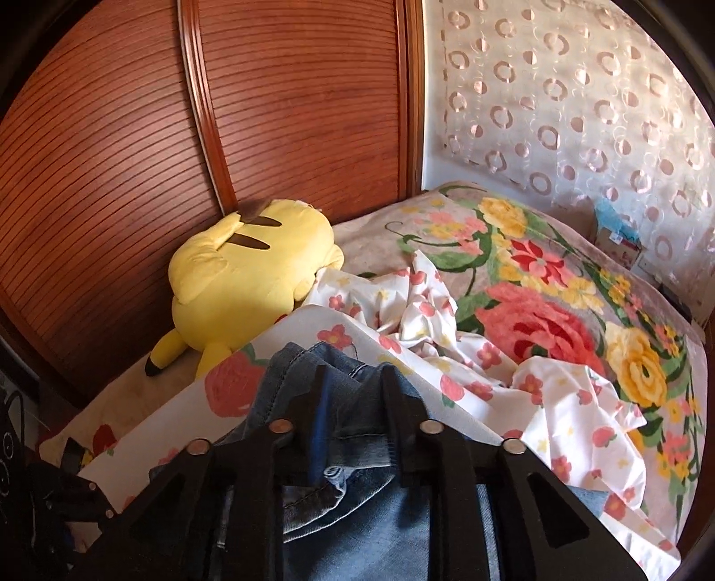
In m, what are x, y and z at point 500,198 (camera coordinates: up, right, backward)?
(0.439, 0.590, -0.961)

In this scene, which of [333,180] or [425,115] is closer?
[333,180]

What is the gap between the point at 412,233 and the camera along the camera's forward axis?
789mm

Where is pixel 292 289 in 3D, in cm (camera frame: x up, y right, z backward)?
(2.9, -11.8, -50.1)

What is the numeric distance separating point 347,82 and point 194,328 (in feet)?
2.40

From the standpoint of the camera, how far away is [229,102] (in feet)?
1.41

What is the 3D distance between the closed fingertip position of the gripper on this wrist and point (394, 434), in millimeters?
54

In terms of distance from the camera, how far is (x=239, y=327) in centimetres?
43.4

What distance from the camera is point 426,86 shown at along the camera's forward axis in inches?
54.86

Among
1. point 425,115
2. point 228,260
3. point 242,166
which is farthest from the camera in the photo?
point 425,115

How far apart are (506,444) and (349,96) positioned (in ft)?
2.79

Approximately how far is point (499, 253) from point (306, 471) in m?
0.87

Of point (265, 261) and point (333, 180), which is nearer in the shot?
point (265, 261)

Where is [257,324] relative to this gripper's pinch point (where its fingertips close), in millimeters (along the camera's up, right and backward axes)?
(3, -172, -323)

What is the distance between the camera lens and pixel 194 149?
1.520 ft

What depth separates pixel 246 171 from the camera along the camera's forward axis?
562mm

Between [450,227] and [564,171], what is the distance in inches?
42.35

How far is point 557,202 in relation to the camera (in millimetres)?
1256

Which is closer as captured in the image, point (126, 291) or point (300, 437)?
point (300, 437)

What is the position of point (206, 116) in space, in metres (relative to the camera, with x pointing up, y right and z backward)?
(0.403, -0.319, -0.419)

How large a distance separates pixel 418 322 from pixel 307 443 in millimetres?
454

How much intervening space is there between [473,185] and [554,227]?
0.41 meters

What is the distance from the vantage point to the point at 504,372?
0.48m

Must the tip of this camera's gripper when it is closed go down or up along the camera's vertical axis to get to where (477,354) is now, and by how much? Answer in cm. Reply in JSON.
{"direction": "down", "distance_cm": 6.1}

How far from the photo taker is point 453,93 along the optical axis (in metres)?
1.30

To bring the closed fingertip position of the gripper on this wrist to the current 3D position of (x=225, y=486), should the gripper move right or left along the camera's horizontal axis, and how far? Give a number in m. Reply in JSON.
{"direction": "left", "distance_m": 0.039}

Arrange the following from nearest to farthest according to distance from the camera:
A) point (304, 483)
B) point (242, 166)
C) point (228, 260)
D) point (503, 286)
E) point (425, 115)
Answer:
point (304, 483), point (228, 260), point (242, 166), point (503, 286), point (425, 115)
